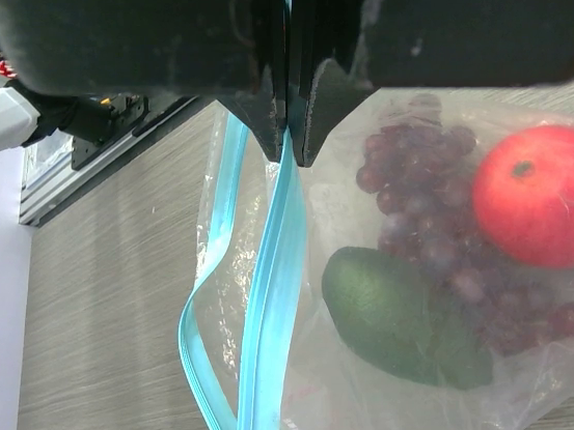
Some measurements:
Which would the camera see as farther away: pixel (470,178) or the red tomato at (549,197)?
pixel (470,178)
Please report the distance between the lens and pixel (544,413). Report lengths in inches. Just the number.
9.4
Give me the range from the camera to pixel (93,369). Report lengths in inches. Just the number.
20.5
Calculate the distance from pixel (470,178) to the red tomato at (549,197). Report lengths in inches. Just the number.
2.1
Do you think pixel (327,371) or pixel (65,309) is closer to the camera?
pixel (327,371)
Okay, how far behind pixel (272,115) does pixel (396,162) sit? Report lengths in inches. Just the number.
9.3
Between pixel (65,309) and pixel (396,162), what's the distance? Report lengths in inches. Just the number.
20.7
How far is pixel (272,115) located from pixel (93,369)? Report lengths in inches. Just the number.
21.2
